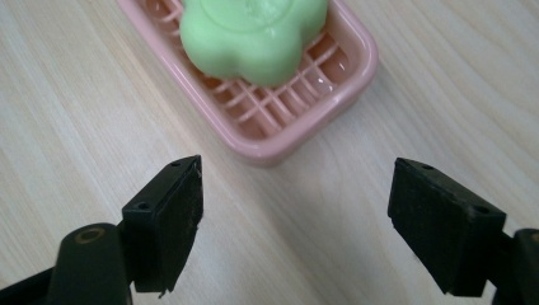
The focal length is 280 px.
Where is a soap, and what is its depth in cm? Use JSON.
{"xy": [254, 34], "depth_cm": 10.8}
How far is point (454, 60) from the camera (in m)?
0.158
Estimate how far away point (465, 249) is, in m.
0.064
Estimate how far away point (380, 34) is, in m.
0.161
